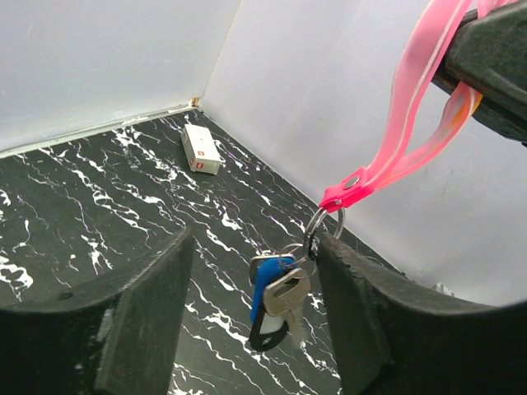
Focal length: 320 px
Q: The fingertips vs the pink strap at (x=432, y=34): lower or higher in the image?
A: lower
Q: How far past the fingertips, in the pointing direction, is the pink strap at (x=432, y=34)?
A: 2.2 cm
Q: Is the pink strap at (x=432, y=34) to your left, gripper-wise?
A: nope
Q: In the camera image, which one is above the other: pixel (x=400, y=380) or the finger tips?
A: the finger tips
